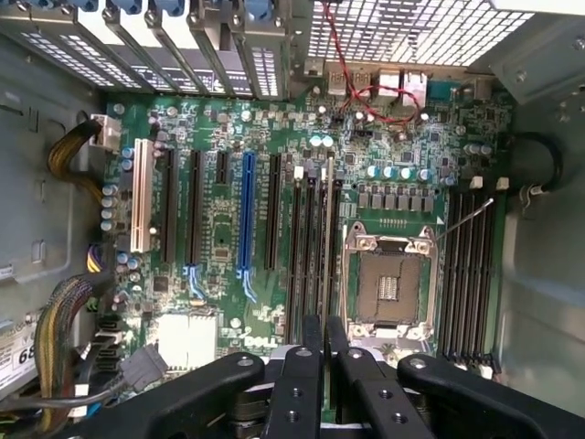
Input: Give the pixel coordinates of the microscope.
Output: microscope not found
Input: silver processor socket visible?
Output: yep
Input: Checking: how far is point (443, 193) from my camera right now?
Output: 28.6 cm
